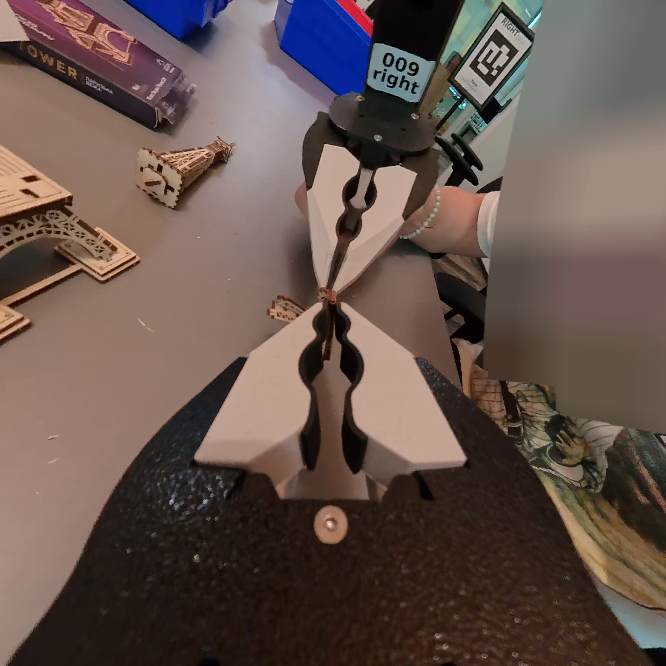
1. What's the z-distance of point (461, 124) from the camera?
I'd say 424.3 cm.
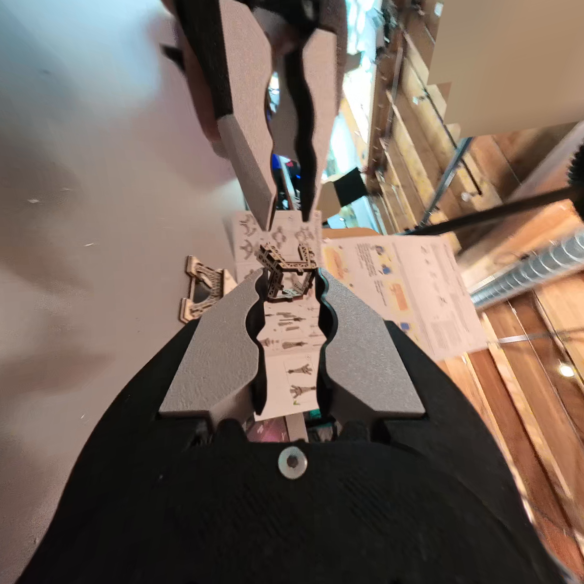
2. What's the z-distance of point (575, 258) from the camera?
I'd say 180.6 cm.
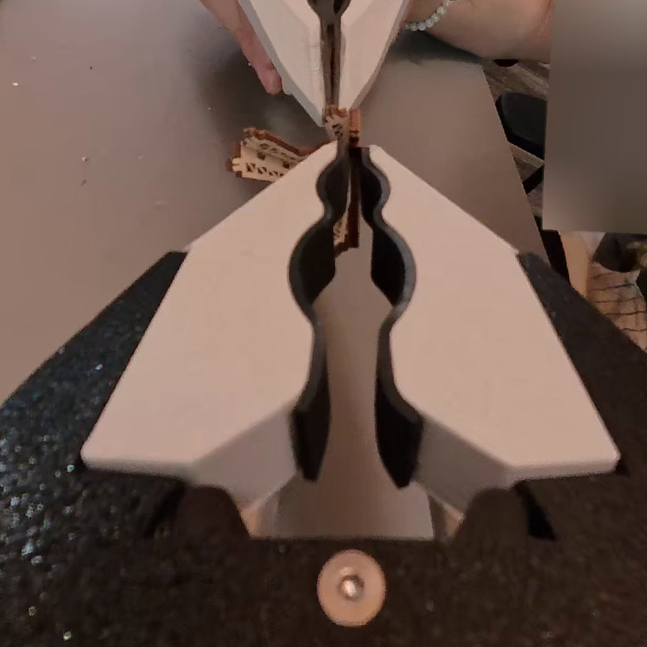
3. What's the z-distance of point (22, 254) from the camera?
I'd say 16.7 cm.
